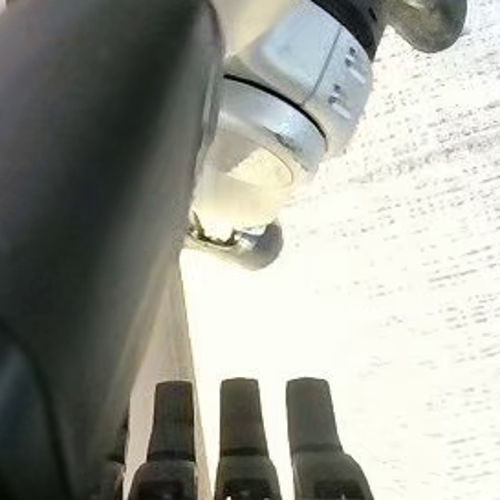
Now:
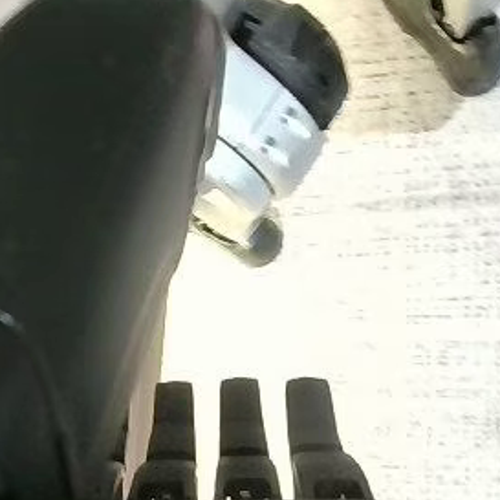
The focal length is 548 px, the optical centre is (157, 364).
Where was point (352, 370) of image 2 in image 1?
[381, 348]
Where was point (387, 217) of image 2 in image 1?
[383, 185]
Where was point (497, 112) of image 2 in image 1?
[468, 59]
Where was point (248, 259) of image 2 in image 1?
[249, 261]
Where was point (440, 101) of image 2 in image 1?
[406, 62]
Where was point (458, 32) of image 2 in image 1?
out of view
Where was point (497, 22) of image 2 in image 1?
out of view
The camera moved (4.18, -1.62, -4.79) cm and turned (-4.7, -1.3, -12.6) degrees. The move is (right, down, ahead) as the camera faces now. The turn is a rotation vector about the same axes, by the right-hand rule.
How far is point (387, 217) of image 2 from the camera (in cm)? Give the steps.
In image 1: (383, 185)
Lens distortion: small
Corrected for the turn = (383, 185) rotated by (4.7, 1.3, 12.6) degrees = (444, 190)
Parallax in x = 444 - 387 = 57 px
Pixels from centre = 444 - 157 = 287 px
Depth = (focal length × move right - pixels from centre × move ahead) / parallax = (548 × 4.18 - 287 × (-4.79)) / 57 = (2290.64 - (-1374.73)) / 57 = 3665.37 / 57 = 64.3 cm
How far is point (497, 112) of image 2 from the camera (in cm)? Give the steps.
In image 1: (468, 59)
Lens distortion: too large to triangulate
Depth by eye ≈ 61.8 cm
